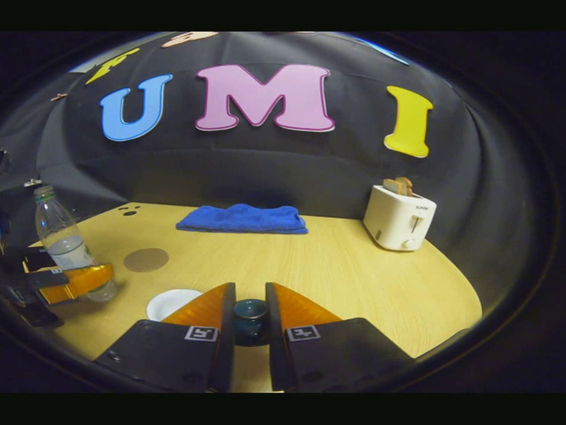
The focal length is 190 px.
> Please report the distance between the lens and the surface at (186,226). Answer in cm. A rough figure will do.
46 cm
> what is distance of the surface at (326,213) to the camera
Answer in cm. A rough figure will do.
61 cm
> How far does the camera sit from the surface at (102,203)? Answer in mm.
542 mm
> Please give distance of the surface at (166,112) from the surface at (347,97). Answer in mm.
525 mm
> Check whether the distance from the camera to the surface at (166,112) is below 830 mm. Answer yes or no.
yes
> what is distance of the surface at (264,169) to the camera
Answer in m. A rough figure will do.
0.53 m
